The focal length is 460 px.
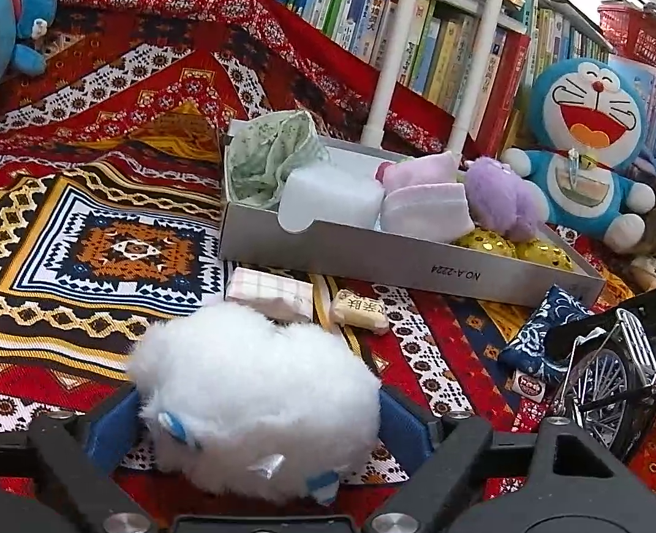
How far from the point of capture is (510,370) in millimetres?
244

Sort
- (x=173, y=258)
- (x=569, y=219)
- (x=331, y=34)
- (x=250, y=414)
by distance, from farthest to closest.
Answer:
(x=569, y=219)
(x=331, y=34)
(x=173, y=258)
(x=250, y=414)

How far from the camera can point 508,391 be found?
0.745 feet

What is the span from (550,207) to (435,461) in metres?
0.55

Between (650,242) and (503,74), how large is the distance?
29.2cm

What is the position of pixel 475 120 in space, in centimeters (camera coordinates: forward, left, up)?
(59.3, -20.8, 20.0)

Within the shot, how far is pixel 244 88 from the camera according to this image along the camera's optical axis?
17.43 inches

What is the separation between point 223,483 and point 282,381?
35 millimetres

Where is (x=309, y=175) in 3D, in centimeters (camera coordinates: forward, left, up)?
(27.2, 1.0, 5.5)

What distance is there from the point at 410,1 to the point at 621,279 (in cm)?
40.6

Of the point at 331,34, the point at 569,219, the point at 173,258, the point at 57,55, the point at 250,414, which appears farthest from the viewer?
the point at 569,219

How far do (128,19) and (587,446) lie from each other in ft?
1.53

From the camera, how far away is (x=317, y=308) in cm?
23.8

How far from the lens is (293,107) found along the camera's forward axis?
48.9 cm

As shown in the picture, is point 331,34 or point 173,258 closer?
point 173,258

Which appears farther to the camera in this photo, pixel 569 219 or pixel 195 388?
pixel 569 219

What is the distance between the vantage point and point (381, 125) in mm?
518

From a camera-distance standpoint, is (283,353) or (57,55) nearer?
(283,353)

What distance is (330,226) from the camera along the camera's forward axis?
0.25m

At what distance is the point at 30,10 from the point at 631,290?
0.69 meters

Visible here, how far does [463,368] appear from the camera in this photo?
0.764 ft

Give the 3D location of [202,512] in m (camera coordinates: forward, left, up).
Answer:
(0.121, 0.036, -0.075)

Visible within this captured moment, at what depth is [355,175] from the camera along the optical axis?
300 millimetres
